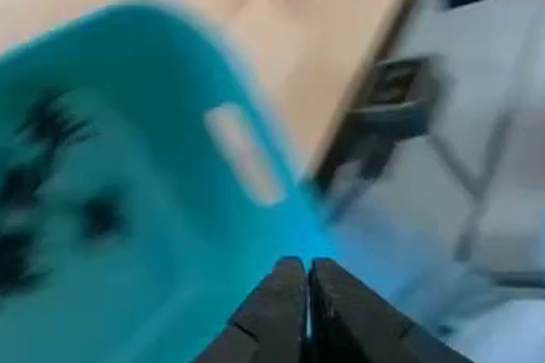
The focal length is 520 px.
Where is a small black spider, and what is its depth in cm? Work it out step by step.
Position in the image: (104, 223)
Opposite edges: (98, 195), (107, 236)
Size in the image = √((107 − 98)² + (236 − 195)²) = 42 px
True size ≈ 1.9 cm
Distance from the camera = focal length × true size ÷ size in the image = 520 × 1.9 ÷ 42 = 23.5 cm
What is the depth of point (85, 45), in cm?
17.4
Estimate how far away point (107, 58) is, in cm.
19.4
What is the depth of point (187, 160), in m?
0.232
